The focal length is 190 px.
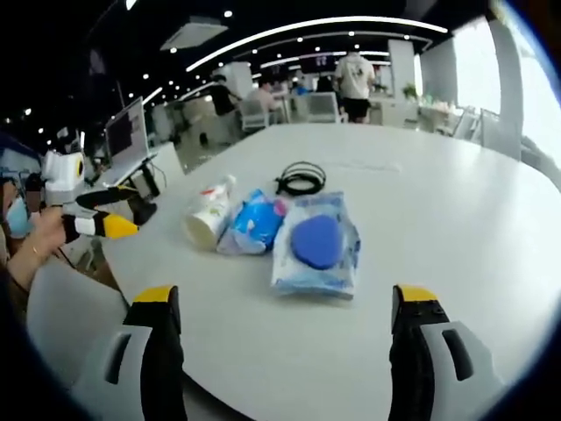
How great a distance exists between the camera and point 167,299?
73mm

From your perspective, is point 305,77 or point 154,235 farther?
point 305,77

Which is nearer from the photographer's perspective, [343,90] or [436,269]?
[436,269]

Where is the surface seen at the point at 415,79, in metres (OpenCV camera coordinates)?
(3.665, -3.587, 3.271)

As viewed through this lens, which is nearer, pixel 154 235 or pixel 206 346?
pixel 206 346

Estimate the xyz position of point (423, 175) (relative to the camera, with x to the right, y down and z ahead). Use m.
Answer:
(0.381, -0.086, 0.397)

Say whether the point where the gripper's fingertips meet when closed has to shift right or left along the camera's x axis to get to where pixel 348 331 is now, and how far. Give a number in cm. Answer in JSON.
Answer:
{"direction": "right", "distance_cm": 6.1}

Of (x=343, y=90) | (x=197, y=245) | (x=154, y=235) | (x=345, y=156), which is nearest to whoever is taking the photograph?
(x=197, y=245)

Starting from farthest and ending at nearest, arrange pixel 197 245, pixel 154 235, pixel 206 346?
pixel 154 235
pixel 197 245
pixel 206 346

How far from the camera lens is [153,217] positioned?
1.450ft

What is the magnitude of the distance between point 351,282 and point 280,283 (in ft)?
0.289

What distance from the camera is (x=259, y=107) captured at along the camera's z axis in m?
2.739

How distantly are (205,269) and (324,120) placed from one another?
2245mm

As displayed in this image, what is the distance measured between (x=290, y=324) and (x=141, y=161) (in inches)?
27.14

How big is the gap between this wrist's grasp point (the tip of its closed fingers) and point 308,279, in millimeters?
105

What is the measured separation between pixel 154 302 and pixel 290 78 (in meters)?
3.813

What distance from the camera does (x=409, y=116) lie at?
2713 mm

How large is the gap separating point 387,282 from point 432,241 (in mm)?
123

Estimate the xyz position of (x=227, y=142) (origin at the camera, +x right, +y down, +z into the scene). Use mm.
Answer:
(-1182, -1363, 3613)

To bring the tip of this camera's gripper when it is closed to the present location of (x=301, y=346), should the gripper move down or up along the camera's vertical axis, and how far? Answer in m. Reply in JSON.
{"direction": "down", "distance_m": 0.097}

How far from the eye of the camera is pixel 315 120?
2129mm

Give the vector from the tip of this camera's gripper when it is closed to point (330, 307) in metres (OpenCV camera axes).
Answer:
(0.044, 0.066, 0.070)

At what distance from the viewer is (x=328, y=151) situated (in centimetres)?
60.7

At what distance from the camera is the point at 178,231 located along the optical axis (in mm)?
372

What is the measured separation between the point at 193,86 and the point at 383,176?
5703mm

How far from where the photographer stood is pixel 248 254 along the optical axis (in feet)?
0.954

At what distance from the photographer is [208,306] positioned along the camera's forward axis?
0.218 m
